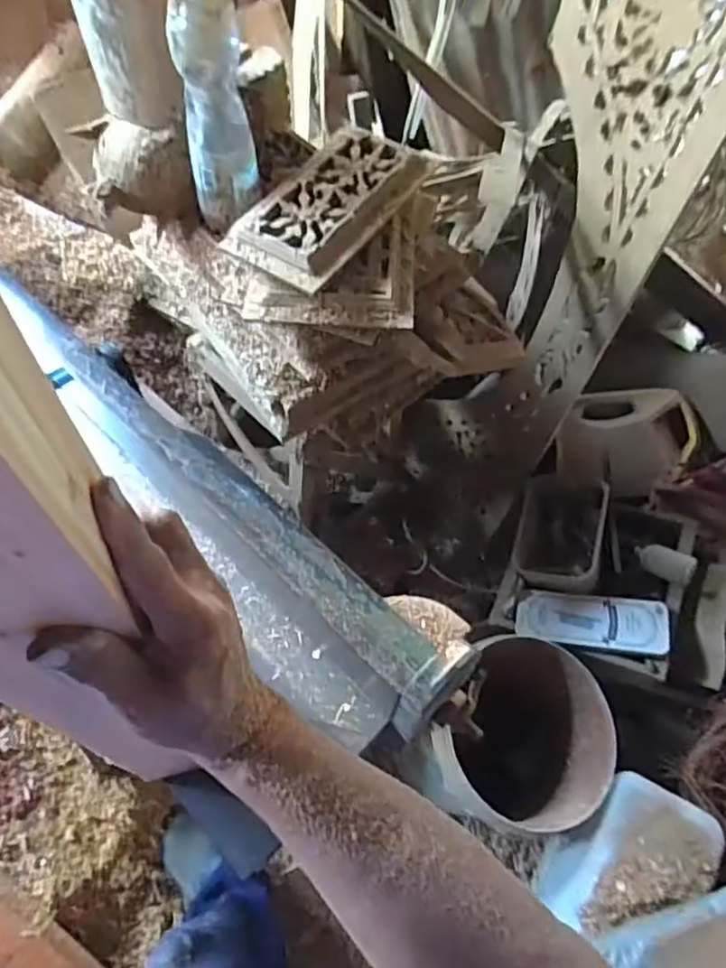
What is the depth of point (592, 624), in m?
1.124
